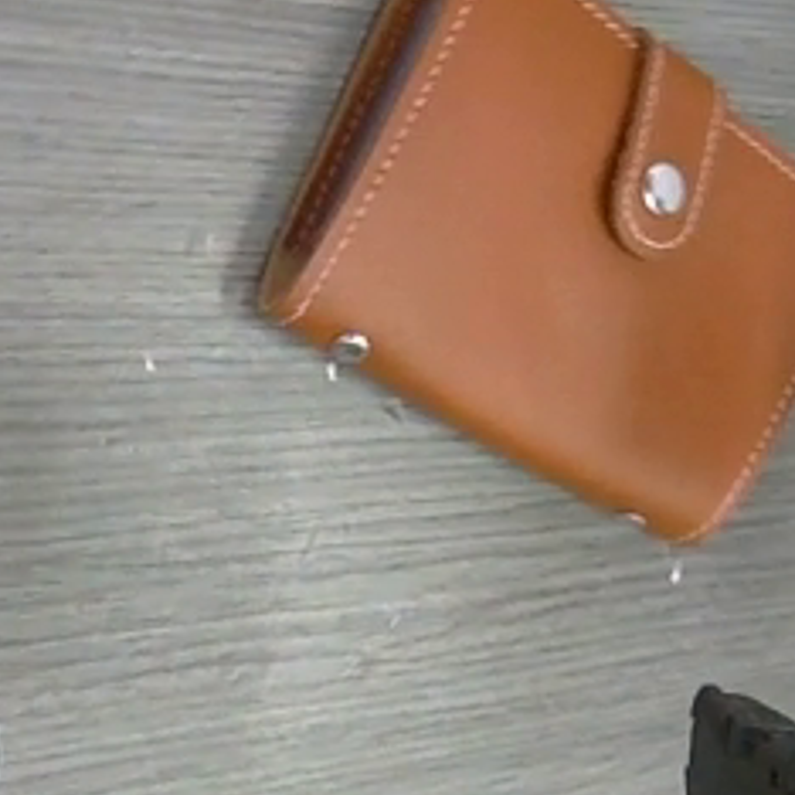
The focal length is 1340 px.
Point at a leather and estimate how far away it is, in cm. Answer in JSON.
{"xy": [626, 348], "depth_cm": 25.0}
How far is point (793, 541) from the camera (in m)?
0.31
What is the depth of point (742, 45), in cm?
27.5
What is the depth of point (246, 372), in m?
0.24
